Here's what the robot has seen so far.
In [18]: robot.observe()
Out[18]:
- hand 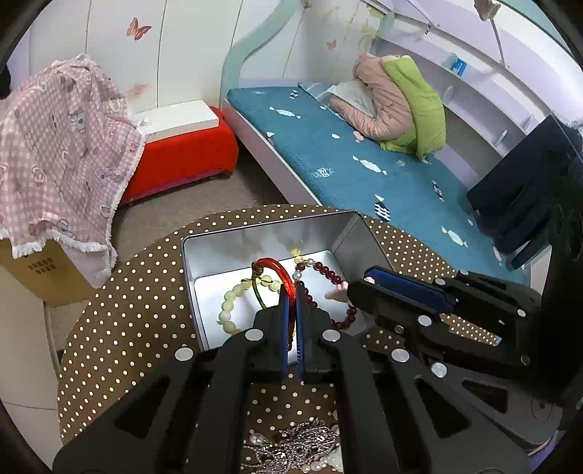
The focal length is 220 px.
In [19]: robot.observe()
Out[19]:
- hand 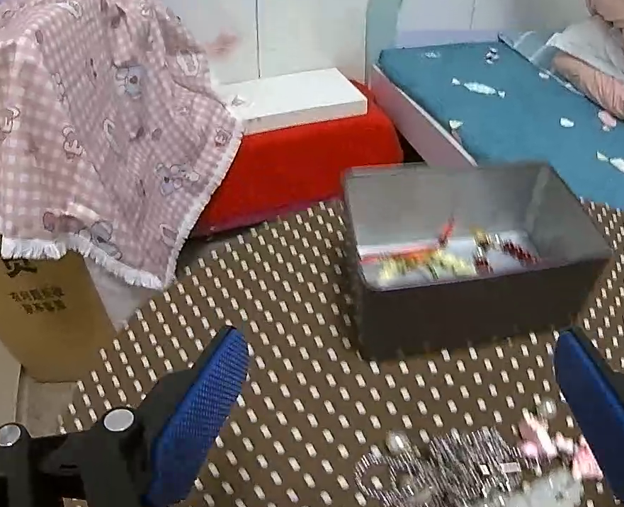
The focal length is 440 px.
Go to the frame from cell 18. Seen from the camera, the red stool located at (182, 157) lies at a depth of 94 cm.
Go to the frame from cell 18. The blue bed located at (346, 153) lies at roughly 93 cm from the camera.
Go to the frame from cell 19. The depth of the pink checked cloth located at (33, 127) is 54 cm.
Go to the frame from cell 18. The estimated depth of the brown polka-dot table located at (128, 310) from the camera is 15 cm.
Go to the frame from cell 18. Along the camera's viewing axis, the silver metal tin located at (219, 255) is 16 cm out.
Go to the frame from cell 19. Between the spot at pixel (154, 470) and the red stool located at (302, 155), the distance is 118 cm.
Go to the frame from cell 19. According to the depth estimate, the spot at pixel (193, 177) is 111 cm from the camera.
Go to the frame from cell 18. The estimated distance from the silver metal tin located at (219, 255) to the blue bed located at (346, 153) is 90 cm.
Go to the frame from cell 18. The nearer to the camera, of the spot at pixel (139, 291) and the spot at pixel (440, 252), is the spot at pixel (139, 291).
